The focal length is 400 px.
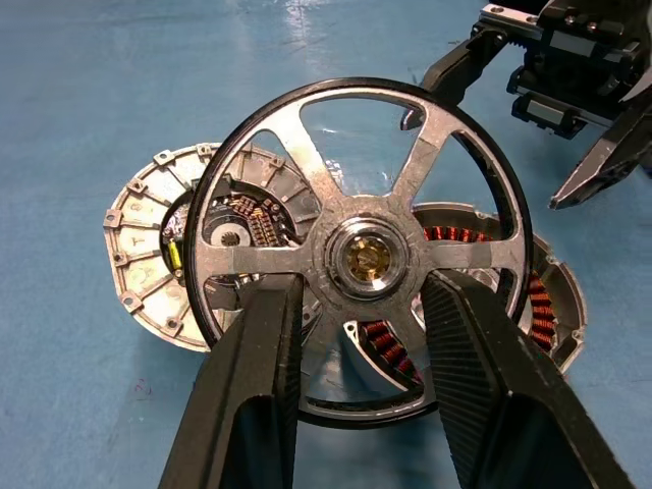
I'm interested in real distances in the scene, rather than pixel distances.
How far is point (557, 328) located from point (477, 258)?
8.4 centimetres

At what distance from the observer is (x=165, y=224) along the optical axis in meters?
0.17

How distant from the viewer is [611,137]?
155 mm

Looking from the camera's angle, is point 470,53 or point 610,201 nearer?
point 470,53

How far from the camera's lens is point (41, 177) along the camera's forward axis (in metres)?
0.25

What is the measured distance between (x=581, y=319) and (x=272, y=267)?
125 millimetres

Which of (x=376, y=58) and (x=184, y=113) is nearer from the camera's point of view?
(x=184, y=113)

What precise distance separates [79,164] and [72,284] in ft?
0.32

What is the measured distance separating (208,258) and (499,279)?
0.267 feet

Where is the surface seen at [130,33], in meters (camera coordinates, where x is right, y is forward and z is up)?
(-0.184, 0.377, 0.203)

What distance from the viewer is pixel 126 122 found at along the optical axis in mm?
289

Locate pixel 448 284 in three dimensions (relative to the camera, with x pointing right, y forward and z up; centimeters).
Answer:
(2.7, 8.8, -0.8)

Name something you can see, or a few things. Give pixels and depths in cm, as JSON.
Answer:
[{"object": "spoked rotor", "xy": [365, 255], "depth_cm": 9.7}]

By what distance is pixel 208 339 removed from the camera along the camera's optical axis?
4.58 inches

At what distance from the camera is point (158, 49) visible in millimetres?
357

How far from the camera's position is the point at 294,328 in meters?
0.08

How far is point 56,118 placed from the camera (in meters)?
0.29
